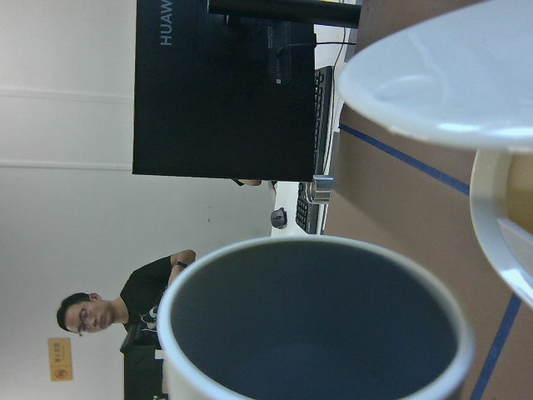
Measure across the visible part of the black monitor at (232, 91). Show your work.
Actual size ≈ 31.8 cm
Edge pixels: (134, 89), (315, 93)
Size in pixels = √((315 − 134)² + (93 − 89)²) = 181 px
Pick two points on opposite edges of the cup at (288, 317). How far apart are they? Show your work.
Actual size ≈ 9.6 cm
Edge pixels: (157, 317), (463, 317)
Size in pixels = 463 − 157 = 306 px
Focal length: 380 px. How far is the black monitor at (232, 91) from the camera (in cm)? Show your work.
Distance from the camera = focal length × actual size / size in pixels = 380 × 31.8 / 181 = 66.8 cm
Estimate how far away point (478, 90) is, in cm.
9.1
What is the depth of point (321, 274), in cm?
14.4
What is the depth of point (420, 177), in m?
0.456
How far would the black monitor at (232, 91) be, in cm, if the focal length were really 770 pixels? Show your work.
Distance from the camera = focal length × actual size / size in pixels = 770 × 31.8 / 181 = 135.3 cm
